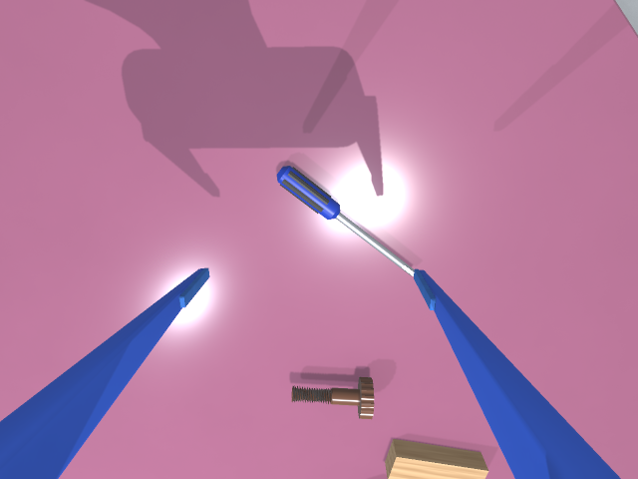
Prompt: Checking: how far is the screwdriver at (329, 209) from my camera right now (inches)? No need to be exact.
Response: 8

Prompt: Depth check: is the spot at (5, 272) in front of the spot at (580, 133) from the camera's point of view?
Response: No.

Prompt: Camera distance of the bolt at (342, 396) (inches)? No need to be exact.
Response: 10

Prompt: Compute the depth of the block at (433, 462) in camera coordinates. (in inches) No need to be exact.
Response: 11

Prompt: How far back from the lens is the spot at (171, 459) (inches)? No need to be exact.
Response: 13

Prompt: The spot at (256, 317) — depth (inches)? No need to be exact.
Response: 10

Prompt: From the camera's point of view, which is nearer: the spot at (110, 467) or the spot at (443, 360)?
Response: spot at (443, 360)

